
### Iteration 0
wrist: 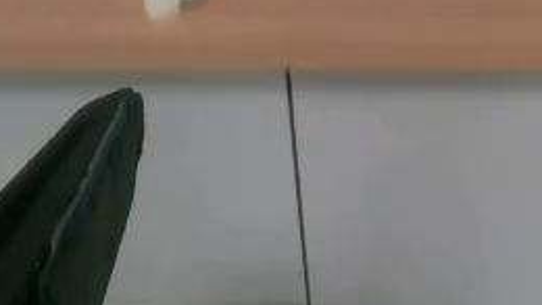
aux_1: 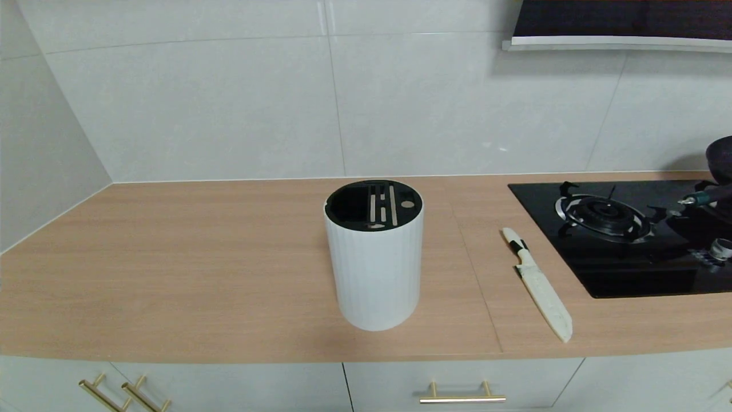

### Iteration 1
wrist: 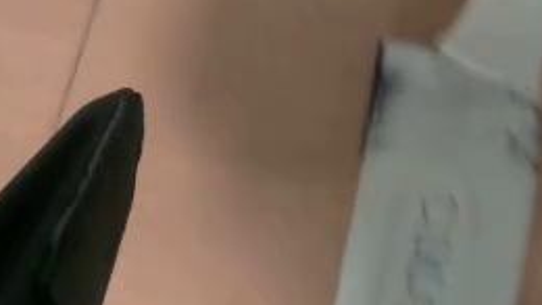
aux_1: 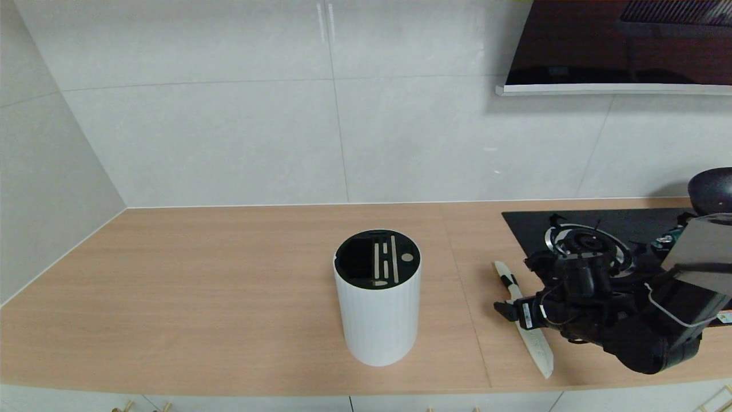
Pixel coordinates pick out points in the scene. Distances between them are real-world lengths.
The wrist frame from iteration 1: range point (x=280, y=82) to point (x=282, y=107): 0.008 m
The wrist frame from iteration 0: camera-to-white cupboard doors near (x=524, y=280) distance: 0.490 m
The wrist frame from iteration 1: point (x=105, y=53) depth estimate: 0.211 m
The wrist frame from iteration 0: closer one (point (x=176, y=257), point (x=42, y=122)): Point (x=42, y=122)
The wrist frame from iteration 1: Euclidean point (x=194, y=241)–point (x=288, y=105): 0.047 m
